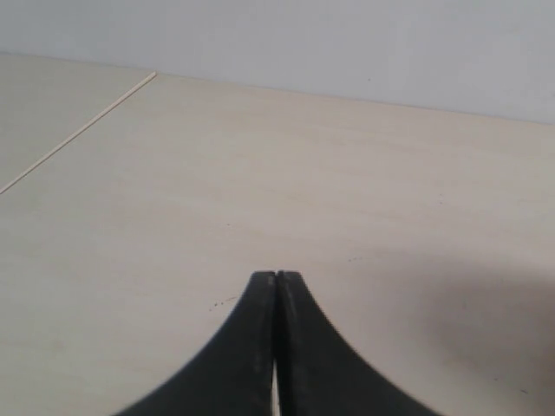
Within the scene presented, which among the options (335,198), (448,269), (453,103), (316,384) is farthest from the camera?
(453,103)

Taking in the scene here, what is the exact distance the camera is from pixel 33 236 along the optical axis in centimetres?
39.1

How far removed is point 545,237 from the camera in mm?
416

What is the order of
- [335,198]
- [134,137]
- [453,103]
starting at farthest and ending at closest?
[453,103] → [134,137] → [335,198]

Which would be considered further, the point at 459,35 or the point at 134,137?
the point at 459,35

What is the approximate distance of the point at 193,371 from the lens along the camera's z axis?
70 mm

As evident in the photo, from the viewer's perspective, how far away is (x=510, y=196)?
471 mm

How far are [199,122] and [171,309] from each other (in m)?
0.316

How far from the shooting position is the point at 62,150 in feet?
1.683

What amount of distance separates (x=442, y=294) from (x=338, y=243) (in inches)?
3.81

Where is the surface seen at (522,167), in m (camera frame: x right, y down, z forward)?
(0.299, -0.025, 0.522)

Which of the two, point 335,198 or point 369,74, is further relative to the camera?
point 369,74

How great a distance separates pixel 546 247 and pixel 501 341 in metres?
0.136

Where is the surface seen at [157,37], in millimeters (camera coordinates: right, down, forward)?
(-190, -242, 689)

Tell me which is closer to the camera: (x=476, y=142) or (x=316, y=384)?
(x=316, y=384)

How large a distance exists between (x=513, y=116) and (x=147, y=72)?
58.3cm

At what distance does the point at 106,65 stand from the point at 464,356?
692mm

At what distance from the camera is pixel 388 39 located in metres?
0.617

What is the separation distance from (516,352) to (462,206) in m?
0.174

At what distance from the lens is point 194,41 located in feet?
2.226

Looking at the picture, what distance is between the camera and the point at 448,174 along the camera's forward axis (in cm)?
50.3

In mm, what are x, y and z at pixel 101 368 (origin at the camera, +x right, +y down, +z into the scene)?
(-117, 121, 290)

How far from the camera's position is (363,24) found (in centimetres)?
61.2
